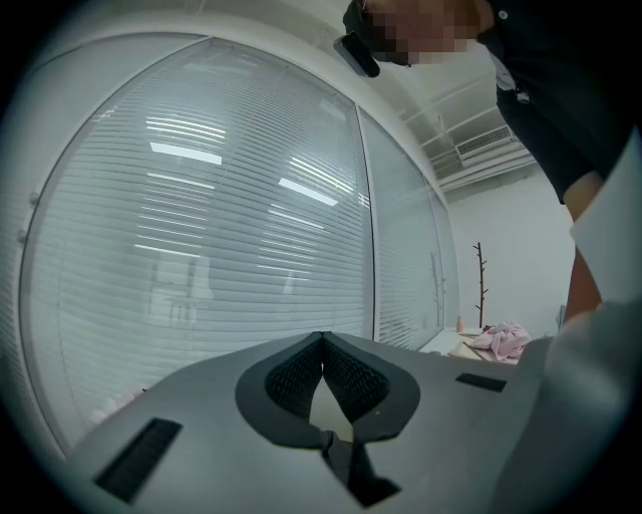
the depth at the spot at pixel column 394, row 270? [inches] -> about 26.1 in
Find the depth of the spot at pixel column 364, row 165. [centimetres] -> about 66.9 cm
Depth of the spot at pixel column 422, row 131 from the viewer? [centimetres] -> about 177.9 cm
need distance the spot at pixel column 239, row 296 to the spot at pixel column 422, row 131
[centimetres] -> about 323.3 cm
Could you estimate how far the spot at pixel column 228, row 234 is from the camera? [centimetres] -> about 31.2 cm
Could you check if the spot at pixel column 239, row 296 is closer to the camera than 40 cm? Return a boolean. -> true
